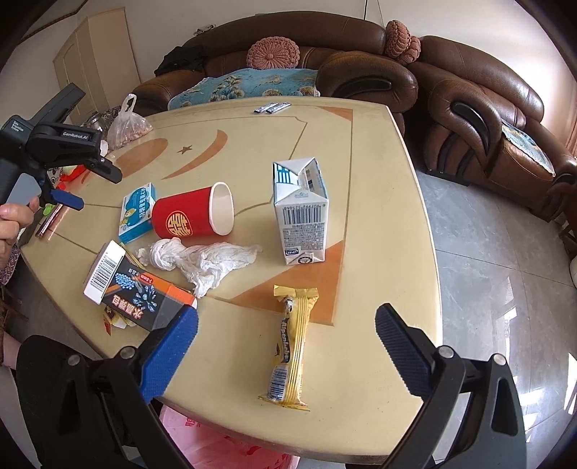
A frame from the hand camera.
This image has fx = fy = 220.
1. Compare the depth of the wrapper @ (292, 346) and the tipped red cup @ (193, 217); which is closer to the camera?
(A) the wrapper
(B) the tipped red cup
A
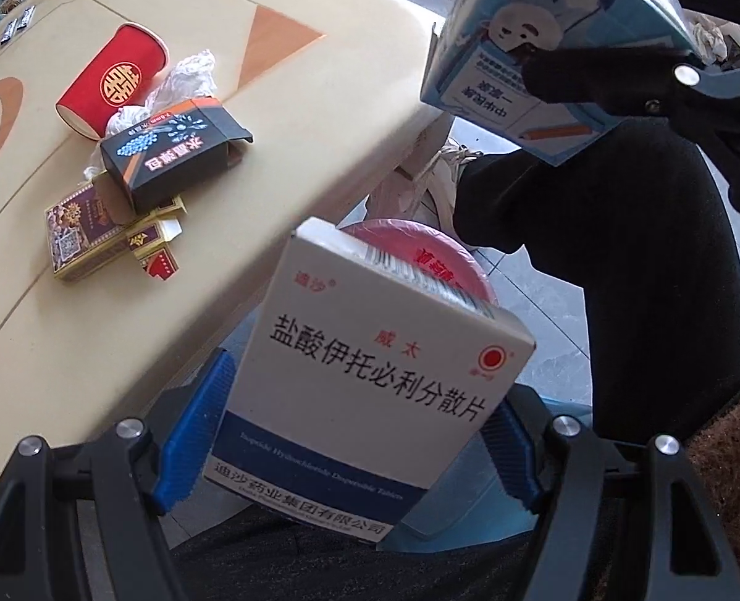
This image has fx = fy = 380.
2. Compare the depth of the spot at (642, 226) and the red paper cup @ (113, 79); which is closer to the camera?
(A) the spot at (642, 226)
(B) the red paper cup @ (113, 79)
B
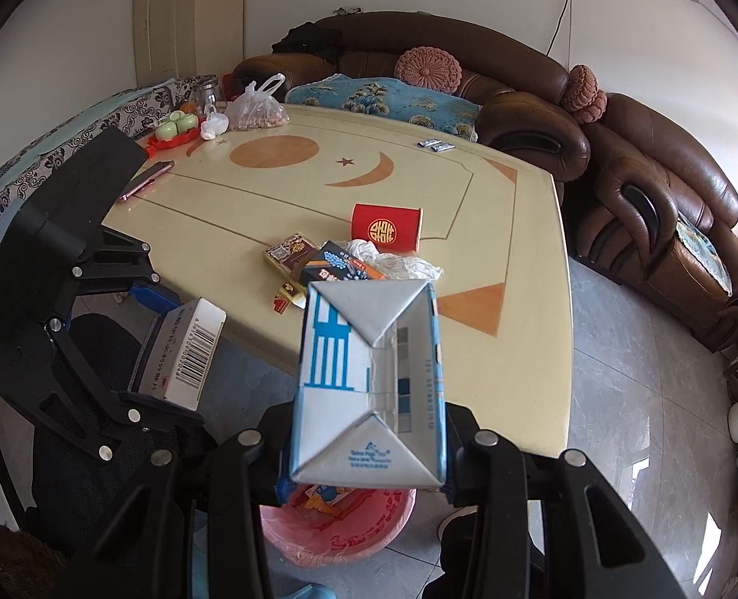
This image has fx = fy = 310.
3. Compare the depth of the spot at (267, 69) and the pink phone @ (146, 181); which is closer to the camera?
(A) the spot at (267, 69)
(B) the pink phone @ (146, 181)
B
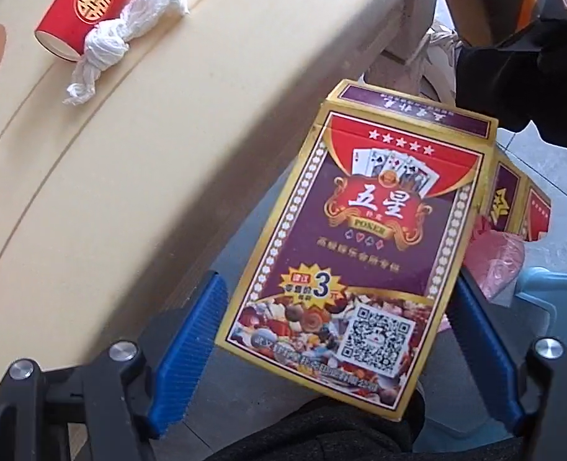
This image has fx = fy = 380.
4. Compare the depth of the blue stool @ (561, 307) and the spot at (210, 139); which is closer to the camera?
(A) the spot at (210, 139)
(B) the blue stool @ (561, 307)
A
